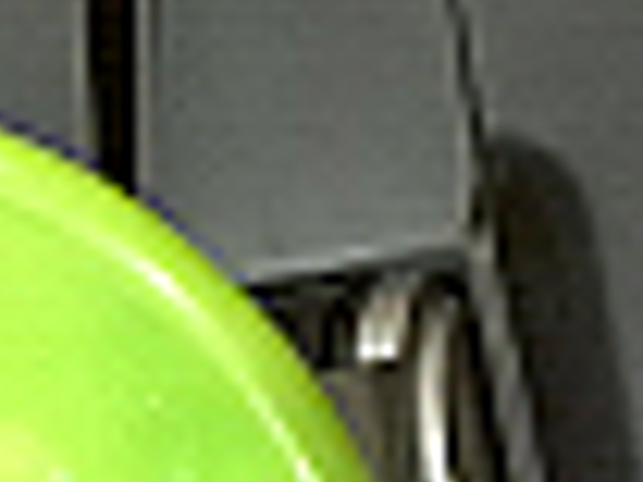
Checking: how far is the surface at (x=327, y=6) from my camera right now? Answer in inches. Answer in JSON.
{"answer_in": 21.6}
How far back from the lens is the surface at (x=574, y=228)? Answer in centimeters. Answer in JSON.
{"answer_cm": 42.8}
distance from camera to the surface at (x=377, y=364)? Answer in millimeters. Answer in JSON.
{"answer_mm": 361}
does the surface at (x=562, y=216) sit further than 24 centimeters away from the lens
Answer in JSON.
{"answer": true}
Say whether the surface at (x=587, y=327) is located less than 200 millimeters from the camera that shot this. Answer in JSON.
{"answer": false}
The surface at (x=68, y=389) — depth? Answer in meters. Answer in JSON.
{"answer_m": 0.147}
